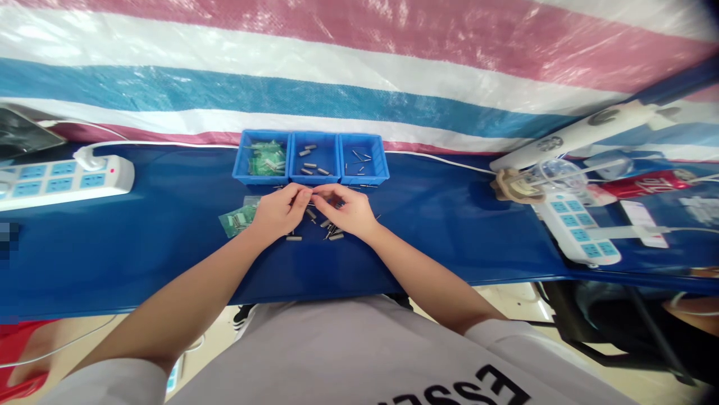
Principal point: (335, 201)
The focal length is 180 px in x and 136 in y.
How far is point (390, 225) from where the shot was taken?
2.192ft

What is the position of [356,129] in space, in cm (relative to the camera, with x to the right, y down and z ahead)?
(4.6, -20.8, 38.7)

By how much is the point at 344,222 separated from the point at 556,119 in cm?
51.8

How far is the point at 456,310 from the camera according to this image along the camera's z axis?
256mm

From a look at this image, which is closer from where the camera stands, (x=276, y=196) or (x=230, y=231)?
(x=276, y=196)

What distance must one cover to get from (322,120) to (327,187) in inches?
8.21

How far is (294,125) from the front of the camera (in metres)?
0.370

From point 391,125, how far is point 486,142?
0.233 metres

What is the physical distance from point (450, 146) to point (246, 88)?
453 millimetres

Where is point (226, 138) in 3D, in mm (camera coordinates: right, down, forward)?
(-236, -180, 383)

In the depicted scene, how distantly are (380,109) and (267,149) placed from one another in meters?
0.236

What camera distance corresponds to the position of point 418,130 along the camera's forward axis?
399 millimetres

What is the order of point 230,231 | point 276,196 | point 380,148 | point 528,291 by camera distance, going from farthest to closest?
point 528,291, point 380,148, point 230,231, point 276,196

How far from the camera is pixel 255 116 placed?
1.113 ft

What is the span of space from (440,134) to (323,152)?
0.888 feet

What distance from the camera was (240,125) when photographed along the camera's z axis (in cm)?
35.8

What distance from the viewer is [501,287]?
107.5 centimetres

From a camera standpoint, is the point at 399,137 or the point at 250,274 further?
the point at 399,137

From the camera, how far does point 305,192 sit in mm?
266

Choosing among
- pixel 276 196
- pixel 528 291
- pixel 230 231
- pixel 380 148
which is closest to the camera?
pixel 276 196

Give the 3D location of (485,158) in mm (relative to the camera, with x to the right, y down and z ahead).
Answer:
(423, -158, 502)

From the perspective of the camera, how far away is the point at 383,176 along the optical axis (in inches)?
14.03
